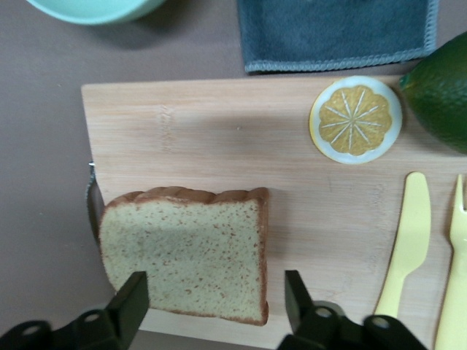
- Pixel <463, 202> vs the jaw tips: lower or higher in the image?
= higher
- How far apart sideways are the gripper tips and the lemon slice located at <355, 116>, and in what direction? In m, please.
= right: 0.092
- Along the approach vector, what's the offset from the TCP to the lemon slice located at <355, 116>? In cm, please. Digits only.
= 3.4
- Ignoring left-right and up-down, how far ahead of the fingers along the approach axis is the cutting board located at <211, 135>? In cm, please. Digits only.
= 5.9
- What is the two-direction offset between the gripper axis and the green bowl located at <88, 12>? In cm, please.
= left: 8.4, up: 16.2
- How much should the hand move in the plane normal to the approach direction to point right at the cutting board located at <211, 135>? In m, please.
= left: 0.006, up: 0.084
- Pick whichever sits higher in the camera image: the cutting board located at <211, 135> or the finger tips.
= the cutting board located at <211, 135>
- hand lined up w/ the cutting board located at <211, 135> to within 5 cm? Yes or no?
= no
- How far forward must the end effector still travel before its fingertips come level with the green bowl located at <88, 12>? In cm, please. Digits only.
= 3.7
